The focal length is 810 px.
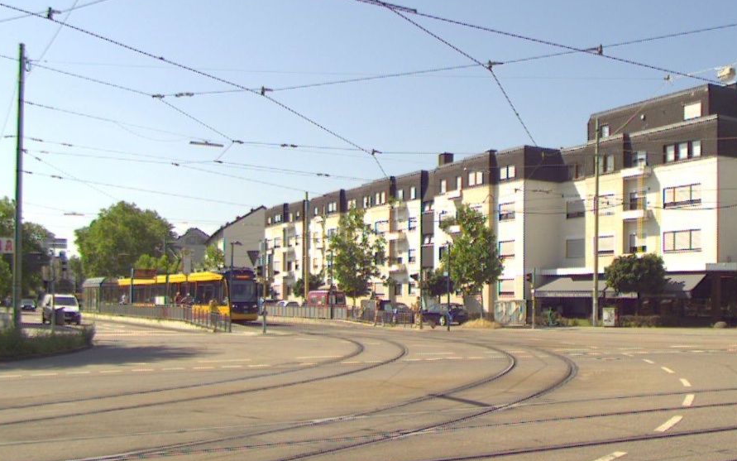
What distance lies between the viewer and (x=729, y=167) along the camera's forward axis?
166 feet

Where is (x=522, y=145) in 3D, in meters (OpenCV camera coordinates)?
(11.43, -5.99, 60.62)

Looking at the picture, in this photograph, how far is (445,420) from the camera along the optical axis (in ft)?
32.5

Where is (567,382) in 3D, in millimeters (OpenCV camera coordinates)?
(3558, 2621, 14382)

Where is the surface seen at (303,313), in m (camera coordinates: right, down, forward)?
(-4.18, 5.24, 53.09)

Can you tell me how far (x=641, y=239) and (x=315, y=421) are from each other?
48.1 m

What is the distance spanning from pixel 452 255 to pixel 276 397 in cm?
3956

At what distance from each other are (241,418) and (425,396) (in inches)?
133

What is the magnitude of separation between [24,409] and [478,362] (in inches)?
417

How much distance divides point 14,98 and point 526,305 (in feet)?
109

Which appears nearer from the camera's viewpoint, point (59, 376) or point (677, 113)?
point (59, 376)

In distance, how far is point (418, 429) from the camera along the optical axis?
944 cm

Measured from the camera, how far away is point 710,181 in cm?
4977

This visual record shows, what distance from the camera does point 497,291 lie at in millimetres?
61730

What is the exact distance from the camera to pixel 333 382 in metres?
14.2

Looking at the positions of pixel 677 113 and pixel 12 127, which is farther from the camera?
pixel 677 113

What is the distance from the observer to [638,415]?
34.3 feet

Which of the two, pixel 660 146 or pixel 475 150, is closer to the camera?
pixel 660 146

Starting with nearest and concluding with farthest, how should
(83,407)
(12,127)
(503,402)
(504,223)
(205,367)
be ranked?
(83,407)
(503,402)
(205,367)
(12,127)
(504,223)

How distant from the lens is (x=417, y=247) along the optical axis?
236 ft

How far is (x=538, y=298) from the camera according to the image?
59.2 m

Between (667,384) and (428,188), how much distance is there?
5696 cm

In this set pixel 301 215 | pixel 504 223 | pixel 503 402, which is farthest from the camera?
pixel 301 215
